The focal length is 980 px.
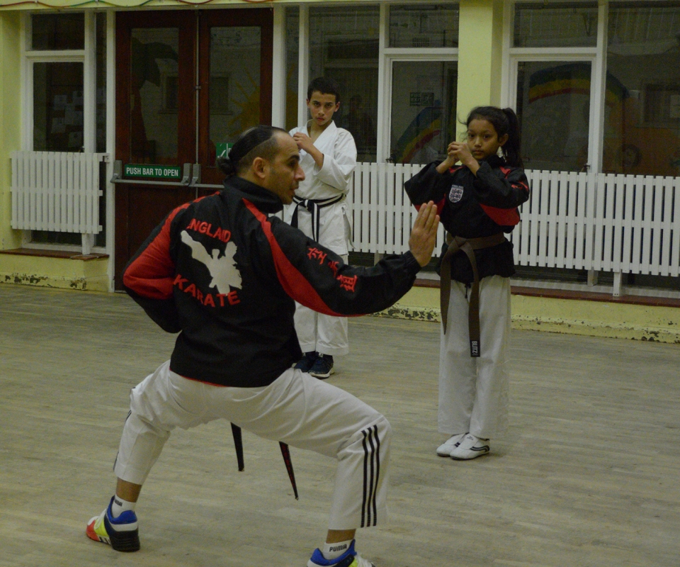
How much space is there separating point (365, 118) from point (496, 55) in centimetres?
131

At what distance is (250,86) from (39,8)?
2211mm

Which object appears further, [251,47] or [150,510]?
[251,47]

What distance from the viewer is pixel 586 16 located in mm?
8023

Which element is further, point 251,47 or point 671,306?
point 251,47

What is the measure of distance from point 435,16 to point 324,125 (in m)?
2.78

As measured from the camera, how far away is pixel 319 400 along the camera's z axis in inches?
121

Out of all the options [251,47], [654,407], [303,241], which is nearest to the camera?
[303,241]

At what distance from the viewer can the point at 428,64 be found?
854 centimetres

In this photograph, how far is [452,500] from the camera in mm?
3965

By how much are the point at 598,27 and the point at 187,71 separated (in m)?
3.71

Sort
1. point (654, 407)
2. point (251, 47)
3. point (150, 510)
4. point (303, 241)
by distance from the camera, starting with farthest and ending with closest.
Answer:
point (251, 47) → point (654, 407) → point (150, 510) → point (303, 241)

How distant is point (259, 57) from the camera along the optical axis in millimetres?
8961

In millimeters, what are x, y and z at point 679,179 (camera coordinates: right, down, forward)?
(2605, -796, 7527)

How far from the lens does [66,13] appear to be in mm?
9633

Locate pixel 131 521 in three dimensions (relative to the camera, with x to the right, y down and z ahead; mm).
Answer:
(-709, 810, 3336)

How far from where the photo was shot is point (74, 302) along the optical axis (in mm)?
8812

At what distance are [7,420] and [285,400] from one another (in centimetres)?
248

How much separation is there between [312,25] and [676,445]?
5437 mm

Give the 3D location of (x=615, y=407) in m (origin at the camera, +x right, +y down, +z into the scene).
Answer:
(1.55, 0.70, 5.52)

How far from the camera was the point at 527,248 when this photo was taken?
8016 millimetres

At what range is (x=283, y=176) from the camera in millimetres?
3174

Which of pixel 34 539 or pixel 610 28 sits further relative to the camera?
pixel 610 28
